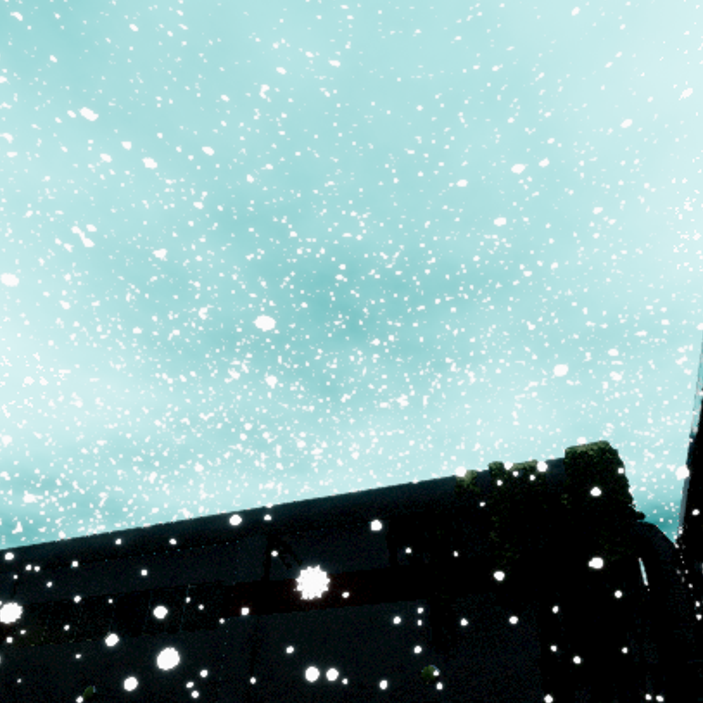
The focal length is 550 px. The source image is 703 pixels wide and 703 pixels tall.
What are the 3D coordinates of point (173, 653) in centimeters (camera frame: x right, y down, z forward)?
(-151, 264, 467)

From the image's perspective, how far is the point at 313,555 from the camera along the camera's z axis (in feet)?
54.7

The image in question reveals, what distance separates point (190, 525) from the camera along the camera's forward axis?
758 inches

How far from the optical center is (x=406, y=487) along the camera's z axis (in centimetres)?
1633

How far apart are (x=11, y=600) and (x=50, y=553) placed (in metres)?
2.17

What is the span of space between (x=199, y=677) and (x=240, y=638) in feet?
5.79

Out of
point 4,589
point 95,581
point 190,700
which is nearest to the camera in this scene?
point 190,700

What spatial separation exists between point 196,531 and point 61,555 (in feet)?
20.0

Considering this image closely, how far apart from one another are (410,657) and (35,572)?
15.6m

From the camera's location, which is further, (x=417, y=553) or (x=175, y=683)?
(x=175, y=683)

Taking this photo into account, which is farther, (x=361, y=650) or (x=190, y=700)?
(x=190, y=700)

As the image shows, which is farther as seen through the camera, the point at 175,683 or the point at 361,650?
the point at 175,683

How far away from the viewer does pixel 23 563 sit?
21880 millimetres

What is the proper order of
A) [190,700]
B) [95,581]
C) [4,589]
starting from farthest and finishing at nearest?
[4,589], [95,581], [190,700]

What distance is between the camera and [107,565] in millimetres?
20214

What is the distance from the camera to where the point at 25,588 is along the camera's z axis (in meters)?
21.4

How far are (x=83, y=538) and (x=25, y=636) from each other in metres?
3.82

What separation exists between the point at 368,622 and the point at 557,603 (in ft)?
17.1

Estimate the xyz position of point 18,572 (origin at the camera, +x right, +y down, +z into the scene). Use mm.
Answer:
(-12555, 8654, 21828)

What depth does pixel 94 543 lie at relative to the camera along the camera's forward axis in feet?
68.4

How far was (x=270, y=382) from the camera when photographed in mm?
9176

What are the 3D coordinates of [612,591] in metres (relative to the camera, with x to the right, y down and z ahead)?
(6.29, 5.83, 12.01)

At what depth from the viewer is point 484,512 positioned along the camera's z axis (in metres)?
15.0
